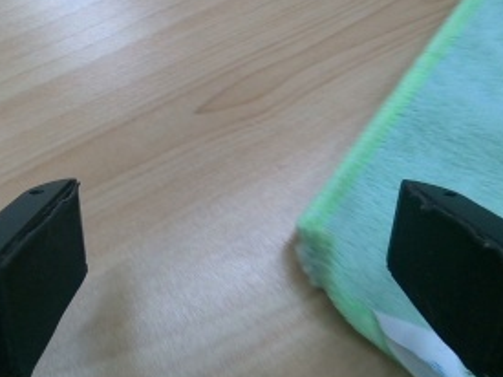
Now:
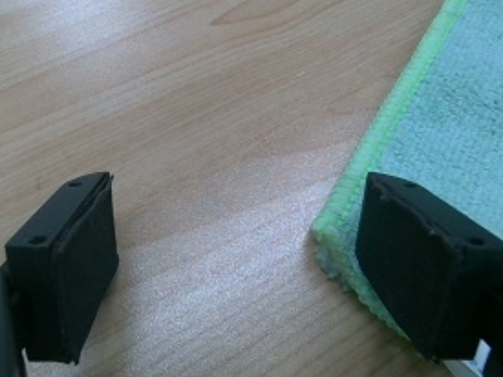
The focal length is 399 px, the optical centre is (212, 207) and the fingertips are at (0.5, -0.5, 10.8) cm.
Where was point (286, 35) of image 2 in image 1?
[267, 124]
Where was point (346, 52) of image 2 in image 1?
[325, 141]
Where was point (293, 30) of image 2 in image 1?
[274, 118]
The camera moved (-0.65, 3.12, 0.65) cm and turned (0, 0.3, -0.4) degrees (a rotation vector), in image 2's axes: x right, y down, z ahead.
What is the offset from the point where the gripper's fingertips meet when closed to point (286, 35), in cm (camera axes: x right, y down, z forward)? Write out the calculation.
Match in image 1: (267, 124)
Lens distortion: small
Without the rotation = (267, 124) rotated by (0, -0.3, 0.4) degrees = (265, 124)
Disparity in y = 124 - 35 = 89 px
Pixels from centre = 124 - 207 = -83 px
Depth = (focal length * move down - pixels from centre * move ahead) / disparity = (399 * 3.12 - (-83) * 0.65) / 89 = (1244.88 - (-53.95)) / 89 = 1298.83 / 89 = 14.6 cm
Right of the camera = (x - centre x) * depth / focal length = (286 - 212) * 14.6 / 399 = 2.7 cm
Down from the camera = (y - centre y) * depth / focal length = (35 - 207) * 14.6 / 399 = -6.3 cm
Offset = (right, down, depth) - fingertips = (2.7, -6.3, 14.6) - (0.5, -0.5, 10.8) = (2.2, -5.8, 3.8) cm
Between the fingers? no
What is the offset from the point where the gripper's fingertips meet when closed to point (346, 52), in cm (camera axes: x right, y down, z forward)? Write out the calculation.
Match in image 1: (325, 141)
Lens distortion: small
Without the rotation = (325, 141) rotated by (0, -0.3, 0.4) degrees = (323, 142)
Disparity in y = 142 - 52 = 90 px
Pixels from centre = 142 - 207 = -65 px
Depth = (focal length * move down - pixels from centre * move ahead) / disparity = (399 * 3.12 - (-65) * 0.65) / 90 = (1244.88 - (-42.25)) / 90 = 1287.13 / 90 = 14.3 cm
Right of the camera = (x - centre x) * depth / focal length = (346 - 212) * 14.3 / 399 = 4.8 cm
Down from the camera = (y - centre y) * depth / focal length = (52 - 207) * 14.3 / 399 = -5.6 cm
Offset = (right, down, depth) - fingertips = (4.8, -5.6, 14.3) - (0.5, -0.5, 10.8) = (4.3, -5.1, 3.5) cm
Between the fingers? no
